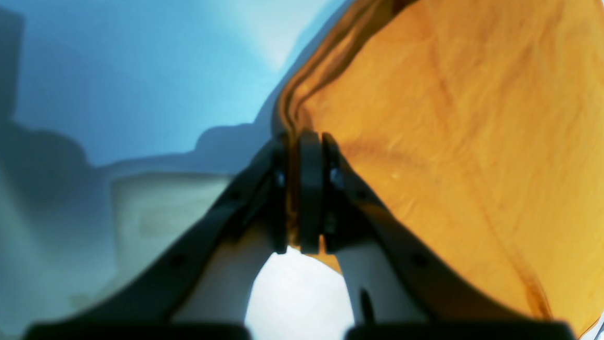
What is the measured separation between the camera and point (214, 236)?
70 mm

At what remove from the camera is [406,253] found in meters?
0.066

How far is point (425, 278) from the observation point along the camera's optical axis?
59 millimetres

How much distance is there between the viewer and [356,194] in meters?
0.088

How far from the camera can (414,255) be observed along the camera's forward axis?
0.215 ft

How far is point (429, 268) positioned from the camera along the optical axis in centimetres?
6.2

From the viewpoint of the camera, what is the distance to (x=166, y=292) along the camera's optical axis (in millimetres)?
54

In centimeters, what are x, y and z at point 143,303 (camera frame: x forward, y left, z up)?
(5.2, 2.9, -2.5)

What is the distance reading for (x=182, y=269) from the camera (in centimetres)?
6.0

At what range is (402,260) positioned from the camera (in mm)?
63

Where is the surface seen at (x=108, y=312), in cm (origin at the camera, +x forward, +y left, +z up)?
(5.0, 3.5, -2.5)
